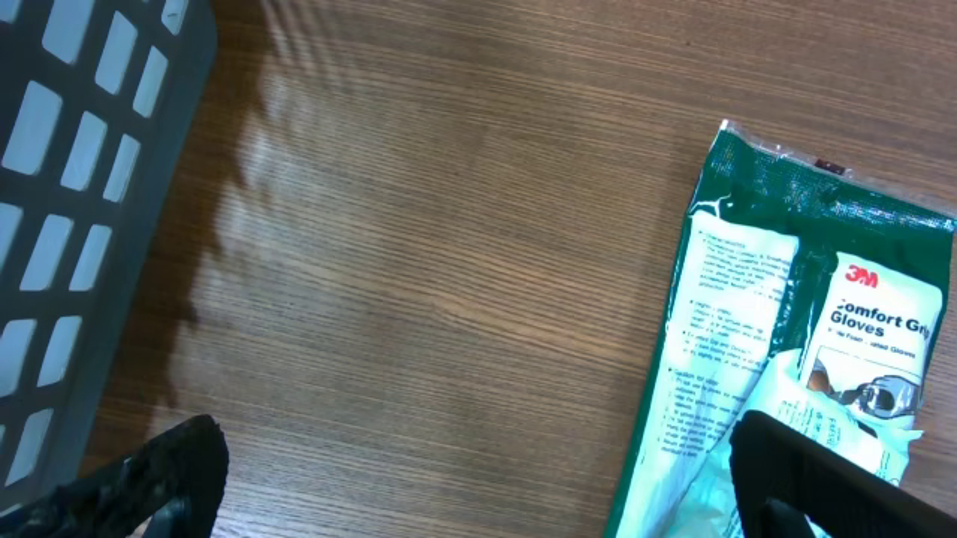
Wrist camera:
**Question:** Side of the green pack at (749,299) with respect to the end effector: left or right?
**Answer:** Going by the photo, right.

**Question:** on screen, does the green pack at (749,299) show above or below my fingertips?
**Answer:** In the image, the green pack at (749,299) is above the fingertips.

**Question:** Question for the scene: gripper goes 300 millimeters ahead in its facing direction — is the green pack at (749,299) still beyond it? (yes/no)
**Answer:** No

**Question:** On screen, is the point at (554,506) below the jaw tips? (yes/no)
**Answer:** Yes.

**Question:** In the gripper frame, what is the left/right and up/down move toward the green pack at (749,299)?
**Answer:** Go 130 millimeters right and 40 millimeters down.

